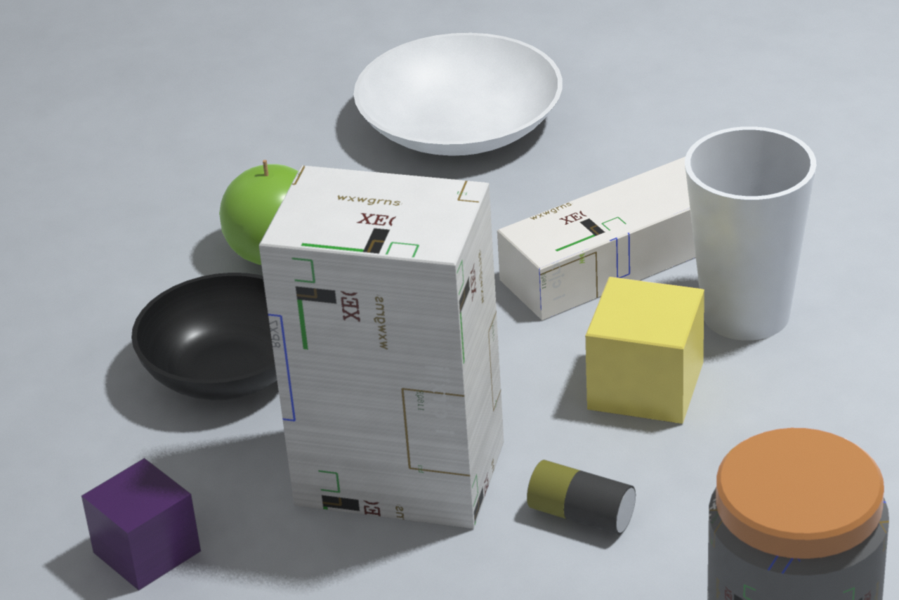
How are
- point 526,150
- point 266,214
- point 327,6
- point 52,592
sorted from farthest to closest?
1. point 327,6
2. point 526,150
3. point 266,214
4. point 52,592

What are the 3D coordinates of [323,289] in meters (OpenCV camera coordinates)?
(-0.061, -0.005, 1.077)

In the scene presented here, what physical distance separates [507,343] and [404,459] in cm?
15.9

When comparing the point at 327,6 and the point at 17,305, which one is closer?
the point at 17,305

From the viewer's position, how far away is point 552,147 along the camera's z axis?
1428 mm

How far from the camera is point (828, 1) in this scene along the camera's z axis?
155.3cm

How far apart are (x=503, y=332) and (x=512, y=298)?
0.105ft

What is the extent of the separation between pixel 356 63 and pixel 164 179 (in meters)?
0.175

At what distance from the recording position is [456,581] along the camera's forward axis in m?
1.121

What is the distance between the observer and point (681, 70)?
4.896 ft

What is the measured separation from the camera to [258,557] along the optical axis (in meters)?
1.144

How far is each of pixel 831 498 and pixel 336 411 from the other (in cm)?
27.0

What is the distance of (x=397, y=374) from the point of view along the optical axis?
43.26 inches

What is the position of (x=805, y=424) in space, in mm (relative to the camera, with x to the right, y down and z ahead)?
(191, 66, 1201)

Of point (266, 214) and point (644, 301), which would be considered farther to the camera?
point (266, 214)

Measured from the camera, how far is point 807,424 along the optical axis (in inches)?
47.28

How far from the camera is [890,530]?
44.57 inches
